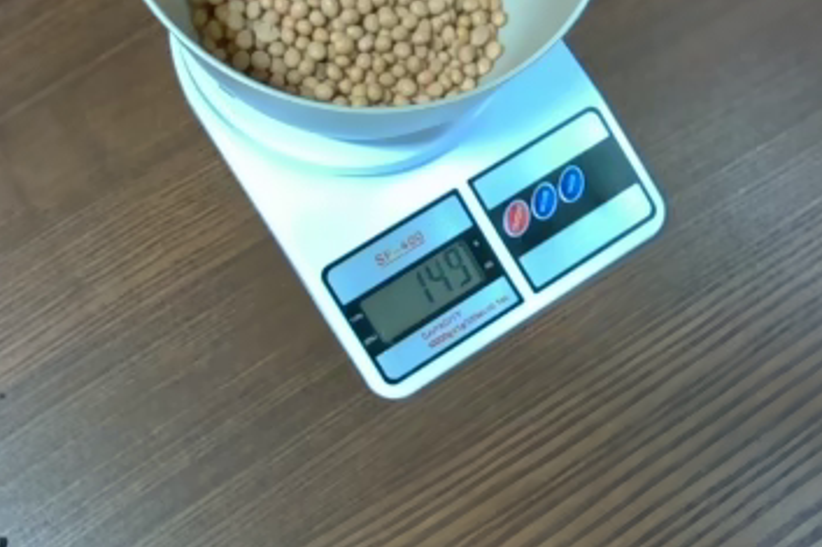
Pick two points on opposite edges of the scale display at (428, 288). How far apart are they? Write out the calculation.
Physical size ≈ 5.2 cm
Edge pixels: (371, 325), (475, 258)
Size in pixels = √((475 − 371)² + (325 − 258)²) = 124 px
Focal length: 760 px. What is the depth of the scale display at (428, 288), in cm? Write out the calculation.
Distance = focal length × physical size / size in pixels = 760 × 5.2 / 124 = 31.9 cm
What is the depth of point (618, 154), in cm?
32.7
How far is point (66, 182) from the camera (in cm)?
32.4
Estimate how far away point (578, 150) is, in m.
0.33
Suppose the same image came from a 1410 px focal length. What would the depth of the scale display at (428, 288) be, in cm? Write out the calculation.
Distance = focal length × physical size / size in pixels = 1410 × 5.2 / 124 = 59.1 cm
